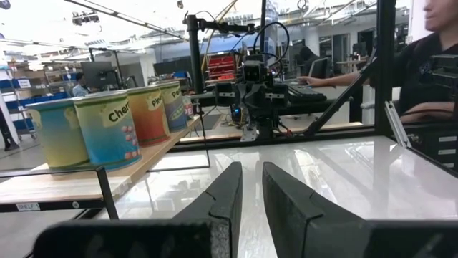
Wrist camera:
If you measured the small can at column 104, row 113 with a tape, what would you get along its longest side (meters)?

0.097

